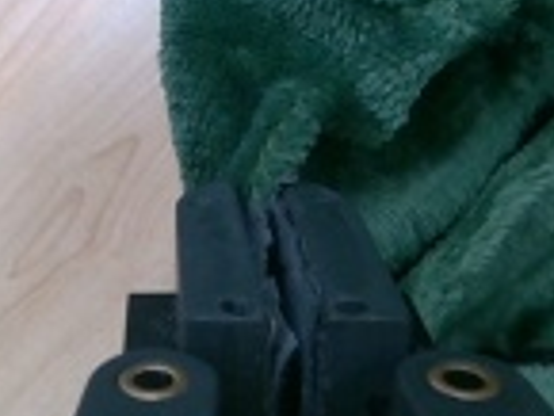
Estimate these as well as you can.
If I'm looking through this camera, how far away is the spot at (284, 17)? -> roughly 0.108 m
What's the camera's distance to the spot at (254, 249)? -> roughly 0.092 m
Please report the distance between the lens and the spot at (219, 288). -> roughly 0.083 m
If I'm looking through this camera, how far away is the spot at (70, 40)? -> roughly 0.297 m
Does the spot at (70, 368) or the spot at (353, 379) sit farther from the camera? -> the spot at (70, 368)
What's the distance to the spot at (319, 284) from the camera position? -> roughly 0.084 m
